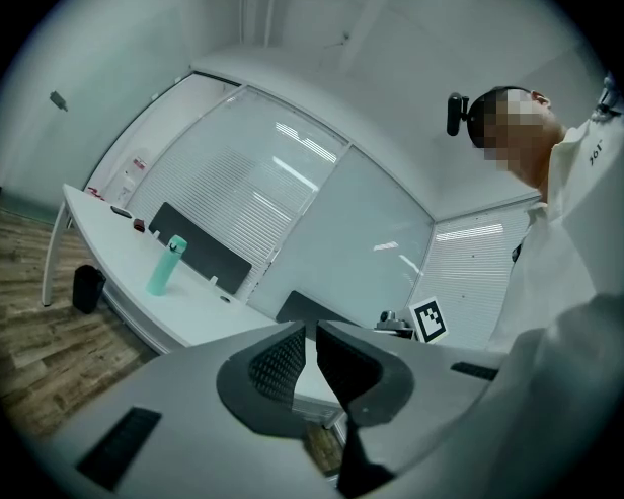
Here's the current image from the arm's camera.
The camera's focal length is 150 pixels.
In this image, the depth of point column 451, row 236 is roughly 50.5 in.
Point column 248, row 164 lies at roughly 41.2 in from the camera.
The camera is separated from point column 278, row 127 by 44.6 in.
Of point column 170, row 268 and point column 186, row 182, the one sitting further away is point column 186, row 182.
Along the camera's viewing axis, point column 240, row 141 is 40.9 in out.
The actual distance between point column 248, row 164 and point column 278, row 127 is close to 18.9 in.
